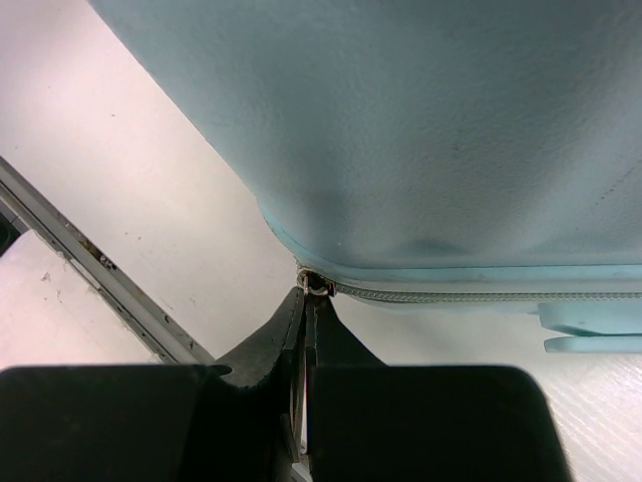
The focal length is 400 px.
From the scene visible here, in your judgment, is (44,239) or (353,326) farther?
(44,239)

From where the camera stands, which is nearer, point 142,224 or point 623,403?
point 623,403

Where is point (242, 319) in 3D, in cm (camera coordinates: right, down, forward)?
(-5.3, 4.9, 25.8)

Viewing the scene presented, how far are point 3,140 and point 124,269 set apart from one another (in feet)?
0.64

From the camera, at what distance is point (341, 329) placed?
100 mm

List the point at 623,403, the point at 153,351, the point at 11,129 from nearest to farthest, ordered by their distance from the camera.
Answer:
the point at 623,403
the point at 153,351
the point at 11,129

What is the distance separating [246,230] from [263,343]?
19.1 cm

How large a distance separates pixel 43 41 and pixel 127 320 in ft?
0.99

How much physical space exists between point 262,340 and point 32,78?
420mm

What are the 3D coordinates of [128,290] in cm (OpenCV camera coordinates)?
(-14.1, 3.4, 28.6)

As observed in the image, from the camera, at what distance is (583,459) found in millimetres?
198

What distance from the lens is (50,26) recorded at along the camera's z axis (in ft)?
1.26

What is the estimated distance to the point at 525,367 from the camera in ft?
0.71

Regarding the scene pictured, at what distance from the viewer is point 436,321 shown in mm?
232

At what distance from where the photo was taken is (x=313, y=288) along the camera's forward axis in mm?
140

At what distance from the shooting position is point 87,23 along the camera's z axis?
37.3cm

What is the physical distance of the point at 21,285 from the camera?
30.5cm

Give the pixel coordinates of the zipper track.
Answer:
(482, 297)
